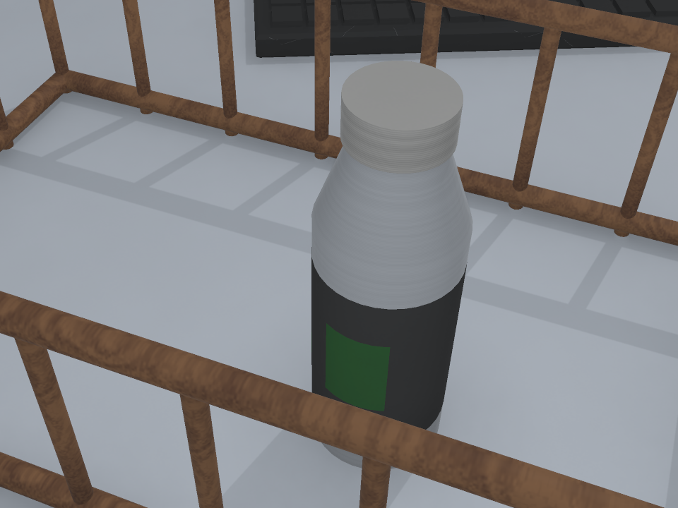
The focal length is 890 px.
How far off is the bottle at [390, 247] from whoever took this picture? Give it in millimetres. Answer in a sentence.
That's 228mm.
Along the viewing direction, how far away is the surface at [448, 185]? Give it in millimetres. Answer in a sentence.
It's 228mm away.
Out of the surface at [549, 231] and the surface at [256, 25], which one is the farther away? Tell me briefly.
Farther: the surface at [256, 25]
